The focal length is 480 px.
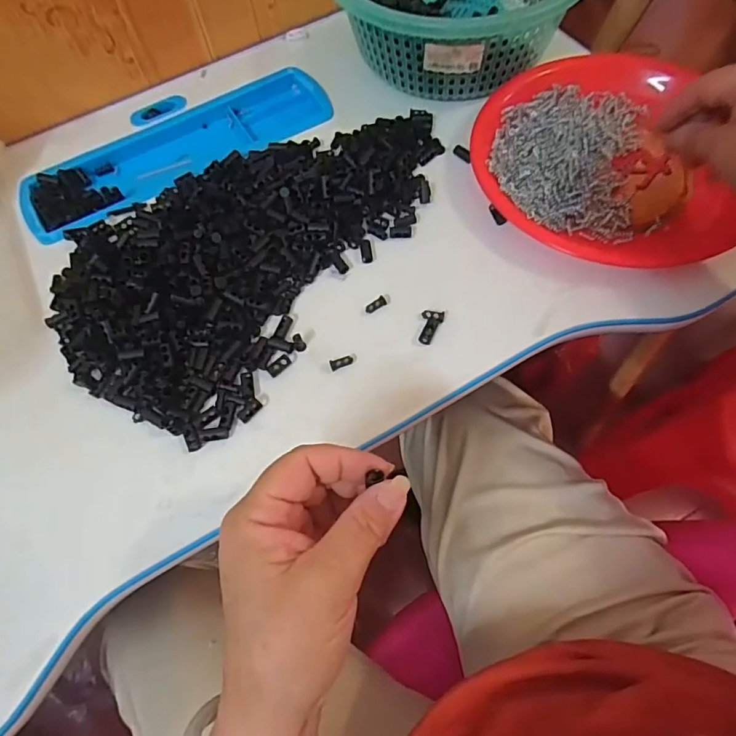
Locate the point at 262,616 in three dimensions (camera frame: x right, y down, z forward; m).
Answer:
(-0.042, 0.098, 0.191)

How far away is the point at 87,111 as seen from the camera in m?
0.488

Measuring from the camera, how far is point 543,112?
433 millimetres

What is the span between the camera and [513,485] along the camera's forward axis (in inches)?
16.95

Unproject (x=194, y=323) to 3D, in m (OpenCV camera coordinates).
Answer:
(-0.130, -0.033, 0.363)

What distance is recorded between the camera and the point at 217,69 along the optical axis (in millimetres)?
512

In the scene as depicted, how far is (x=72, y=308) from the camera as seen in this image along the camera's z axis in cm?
37.5

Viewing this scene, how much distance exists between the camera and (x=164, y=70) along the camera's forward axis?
19.78 inches

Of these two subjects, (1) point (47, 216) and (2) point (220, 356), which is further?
(1) point (47, 216)

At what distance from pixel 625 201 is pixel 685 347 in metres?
1.118

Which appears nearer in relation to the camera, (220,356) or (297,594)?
(297,594)

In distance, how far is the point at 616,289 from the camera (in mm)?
360

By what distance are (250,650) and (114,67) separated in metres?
0.537

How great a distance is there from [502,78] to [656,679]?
1.562 ft

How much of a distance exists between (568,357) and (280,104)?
717 millimetres

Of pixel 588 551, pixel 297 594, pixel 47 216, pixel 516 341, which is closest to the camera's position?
pixel 297 594

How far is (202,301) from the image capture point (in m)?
0.365

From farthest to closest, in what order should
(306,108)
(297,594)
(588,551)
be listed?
(306,108) > (588,551) > (297,594)

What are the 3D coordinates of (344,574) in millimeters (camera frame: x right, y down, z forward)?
(-9, 83, 195)

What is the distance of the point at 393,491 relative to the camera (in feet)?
0.716

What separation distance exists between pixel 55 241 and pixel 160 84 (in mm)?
215

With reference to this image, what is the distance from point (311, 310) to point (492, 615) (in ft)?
0.954
